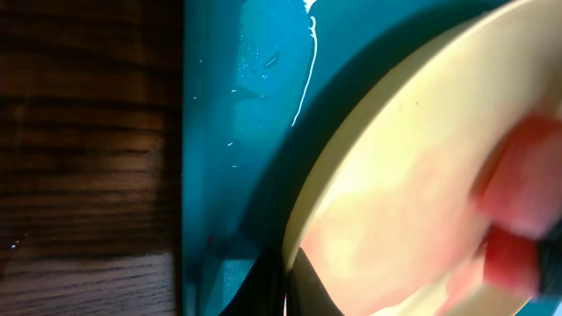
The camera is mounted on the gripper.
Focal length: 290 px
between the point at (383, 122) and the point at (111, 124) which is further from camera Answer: the point at (383, 122)
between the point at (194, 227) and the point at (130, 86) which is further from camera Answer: the point at (194, 227)
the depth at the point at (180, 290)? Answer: about 95mm
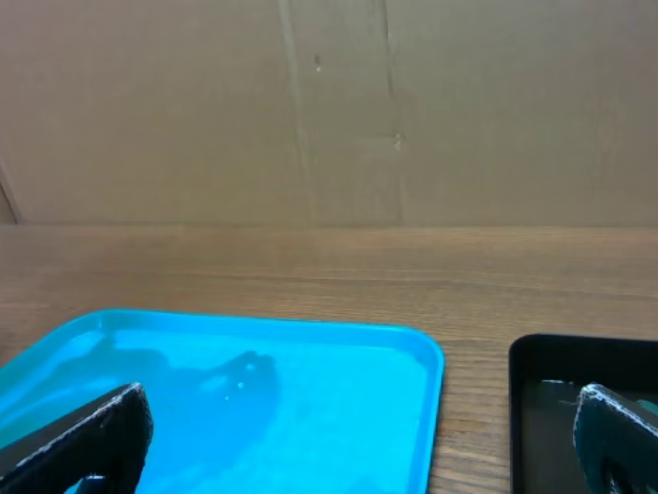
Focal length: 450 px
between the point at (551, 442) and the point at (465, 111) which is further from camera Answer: the point at (465, 111)
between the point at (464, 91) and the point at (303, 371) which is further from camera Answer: the point at (464, 91)
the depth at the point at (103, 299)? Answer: about 580mm
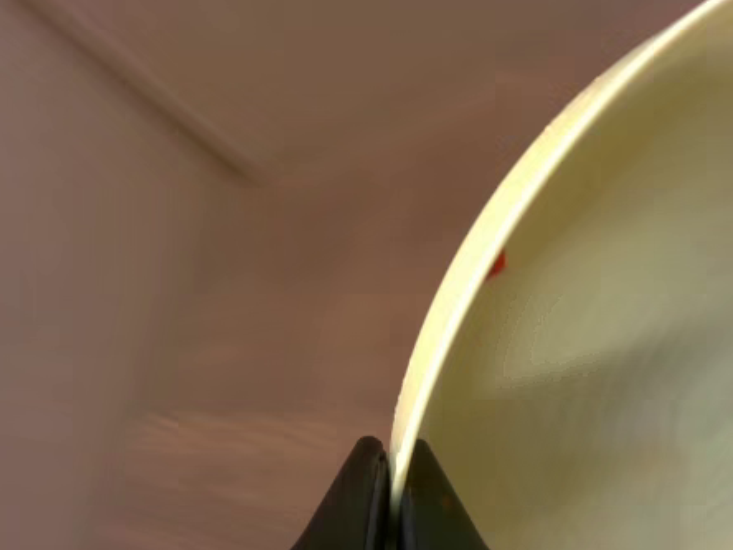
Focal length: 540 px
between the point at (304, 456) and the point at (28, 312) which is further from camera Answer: the point at (28, 312)
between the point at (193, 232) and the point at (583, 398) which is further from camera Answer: the point at (193, 232)
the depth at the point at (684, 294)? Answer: about 109mm
